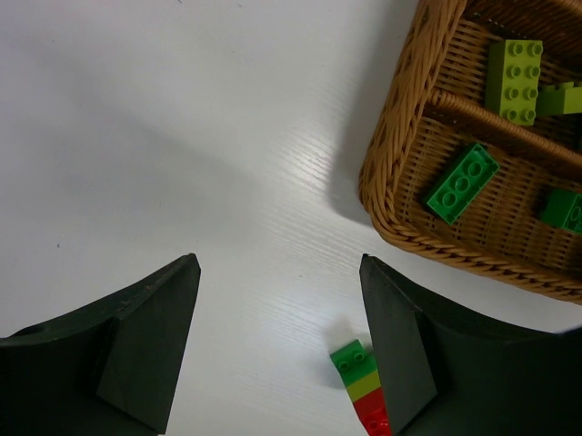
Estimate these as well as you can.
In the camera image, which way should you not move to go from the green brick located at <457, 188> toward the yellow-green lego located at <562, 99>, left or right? left
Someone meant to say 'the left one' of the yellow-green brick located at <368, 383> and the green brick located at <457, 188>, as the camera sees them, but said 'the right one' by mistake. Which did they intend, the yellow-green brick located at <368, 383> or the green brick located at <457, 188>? the yellow-green brick
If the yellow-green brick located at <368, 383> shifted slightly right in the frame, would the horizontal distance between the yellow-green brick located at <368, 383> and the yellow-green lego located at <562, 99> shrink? yes
